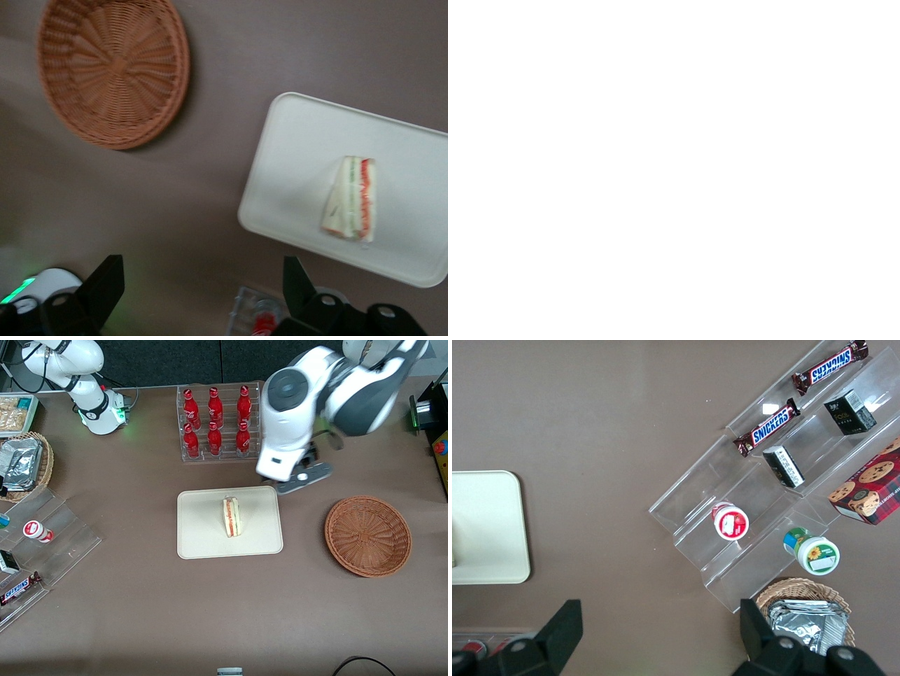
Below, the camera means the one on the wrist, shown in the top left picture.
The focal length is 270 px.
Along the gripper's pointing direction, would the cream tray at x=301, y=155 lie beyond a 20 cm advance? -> yep
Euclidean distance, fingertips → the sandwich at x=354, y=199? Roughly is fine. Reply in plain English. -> Approximately 38 cm.
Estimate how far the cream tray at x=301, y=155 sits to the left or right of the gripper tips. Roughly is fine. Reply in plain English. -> 15 cm to the right or so.
